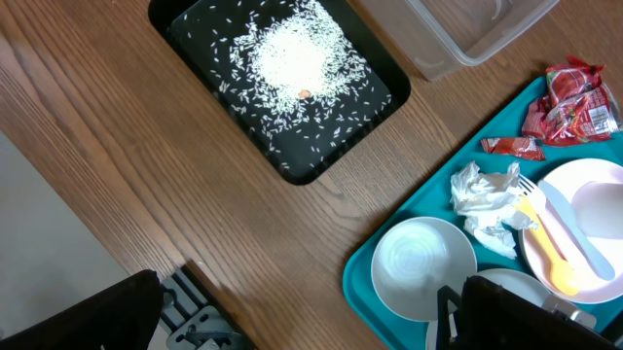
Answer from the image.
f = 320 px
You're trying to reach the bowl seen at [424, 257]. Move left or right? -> Should be right.
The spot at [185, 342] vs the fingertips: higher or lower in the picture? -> In the picture, the spot at [185, 342] appears lower than the fingertips.
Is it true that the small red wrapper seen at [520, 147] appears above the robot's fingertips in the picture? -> Yes.
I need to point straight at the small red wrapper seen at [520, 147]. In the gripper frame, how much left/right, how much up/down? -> Aligning the claw with the small red wrapper seen at [520, 147] in the end effector's frame takes 26.0 centimetres to the right and 6.8 centimetres down.
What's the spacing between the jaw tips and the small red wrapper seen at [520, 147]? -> The small red wrapper seen at [520, 147] is 40.1 centimetres away.
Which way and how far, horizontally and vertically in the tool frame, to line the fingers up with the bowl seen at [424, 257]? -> To line the gripper up with the bowl seen at [424, 257] in its own frame, it should move 14.2 centimetres to the right and 19.6 centimetres down.
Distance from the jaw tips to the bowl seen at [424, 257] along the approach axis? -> Approx. 24.3 centimetres.
